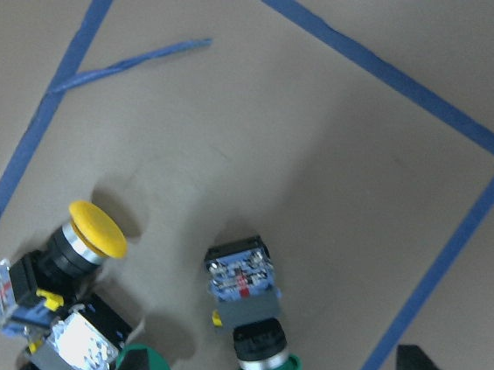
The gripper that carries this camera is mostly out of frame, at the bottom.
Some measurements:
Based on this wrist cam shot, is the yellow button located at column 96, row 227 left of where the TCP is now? Yes
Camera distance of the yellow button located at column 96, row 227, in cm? 20.8
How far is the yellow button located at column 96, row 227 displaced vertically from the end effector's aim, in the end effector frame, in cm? up 4.3
